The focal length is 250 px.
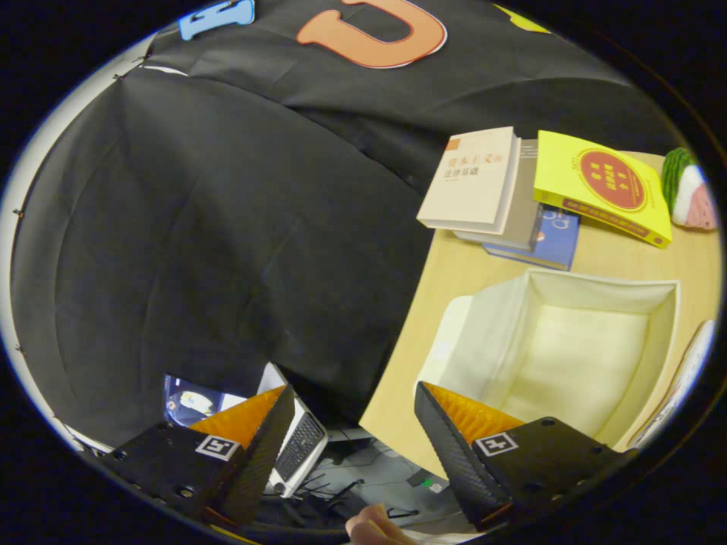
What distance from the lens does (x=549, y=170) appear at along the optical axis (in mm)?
272

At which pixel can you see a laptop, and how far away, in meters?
(295, 439), 0.553 meters

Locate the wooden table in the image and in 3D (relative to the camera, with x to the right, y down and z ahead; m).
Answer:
(459, 274), at (0.199, 0.004, 0.484)

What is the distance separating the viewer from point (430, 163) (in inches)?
26.86

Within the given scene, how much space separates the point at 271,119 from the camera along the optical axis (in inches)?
22.60

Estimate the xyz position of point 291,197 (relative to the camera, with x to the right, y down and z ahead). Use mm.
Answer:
(-217, -263, 698)

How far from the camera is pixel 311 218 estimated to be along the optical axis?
744 mm

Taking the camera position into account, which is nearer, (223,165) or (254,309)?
(223,165)

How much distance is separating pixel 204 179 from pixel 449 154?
2.195ft

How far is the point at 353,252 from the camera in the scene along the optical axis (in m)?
0.84

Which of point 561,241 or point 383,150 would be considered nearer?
point 561,241

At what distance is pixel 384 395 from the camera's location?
0.49 metres

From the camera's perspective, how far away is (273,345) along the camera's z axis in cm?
80.4

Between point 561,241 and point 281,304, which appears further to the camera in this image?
point 281,304

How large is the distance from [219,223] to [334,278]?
433mm

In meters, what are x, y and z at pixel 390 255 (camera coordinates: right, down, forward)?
(0.097, -0.070, 0.891)

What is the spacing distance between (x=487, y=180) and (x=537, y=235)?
137 mm

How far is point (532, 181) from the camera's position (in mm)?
319

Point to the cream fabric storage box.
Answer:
[658, 334]

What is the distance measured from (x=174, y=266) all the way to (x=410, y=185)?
85.6 centimetres

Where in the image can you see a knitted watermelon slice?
(689,189)
